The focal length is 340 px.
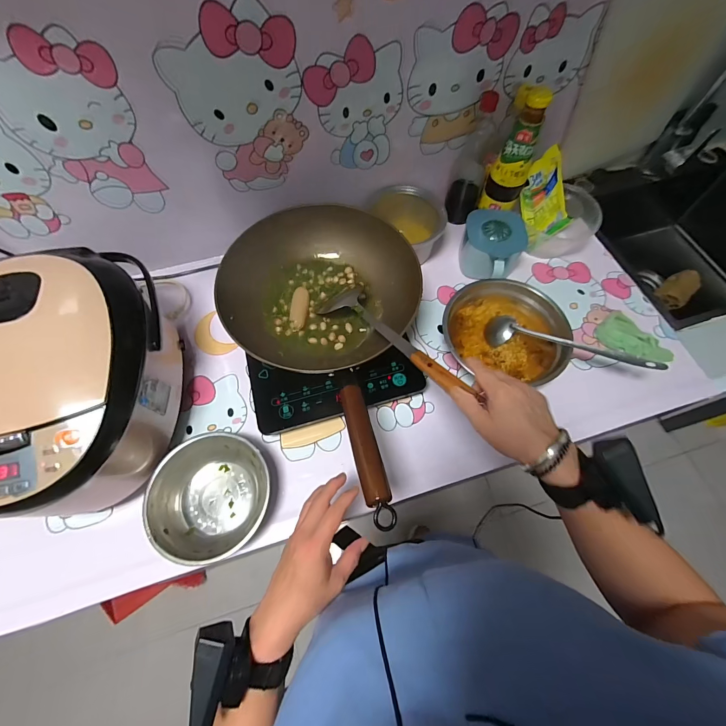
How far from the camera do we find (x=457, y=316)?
2.075 feet

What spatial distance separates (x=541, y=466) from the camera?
0.334 m

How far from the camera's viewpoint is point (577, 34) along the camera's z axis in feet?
1.828

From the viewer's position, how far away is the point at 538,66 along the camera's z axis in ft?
1.915

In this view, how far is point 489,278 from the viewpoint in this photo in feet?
2.115

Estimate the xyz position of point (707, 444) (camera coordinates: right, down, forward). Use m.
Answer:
(1.336, 0.318, 1.335)

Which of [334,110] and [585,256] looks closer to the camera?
[334,110]

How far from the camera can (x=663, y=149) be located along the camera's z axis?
0.784 m

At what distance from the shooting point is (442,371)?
0.445m

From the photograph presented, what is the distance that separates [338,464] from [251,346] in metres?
0.233

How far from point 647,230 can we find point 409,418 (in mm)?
1043

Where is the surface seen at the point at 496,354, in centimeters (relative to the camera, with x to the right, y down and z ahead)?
(23.2, -1.4, 59.8)

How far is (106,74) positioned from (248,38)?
0.187m

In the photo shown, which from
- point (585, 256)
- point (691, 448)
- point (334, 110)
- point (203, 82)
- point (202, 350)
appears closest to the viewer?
point (203, 82)

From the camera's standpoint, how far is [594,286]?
2.268 ft

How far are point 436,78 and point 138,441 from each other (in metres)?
0.747

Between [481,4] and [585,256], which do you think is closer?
[481,4]

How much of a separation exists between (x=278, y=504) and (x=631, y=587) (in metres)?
0.435

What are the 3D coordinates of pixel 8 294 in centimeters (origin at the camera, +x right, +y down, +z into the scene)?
(-47.5, -9.1, 46.1)

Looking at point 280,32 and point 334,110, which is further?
point 334,110

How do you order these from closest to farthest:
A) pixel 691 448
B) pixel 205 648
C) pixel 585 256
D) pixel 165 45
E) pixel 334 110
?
pixel 205 648, pixel 165 45, pixel 334 110, pixel 585 256, pixel 691 448

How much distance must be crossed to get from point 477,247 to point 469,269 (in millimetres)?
42

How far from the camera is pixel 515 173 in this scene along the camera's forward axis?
23.89 inches
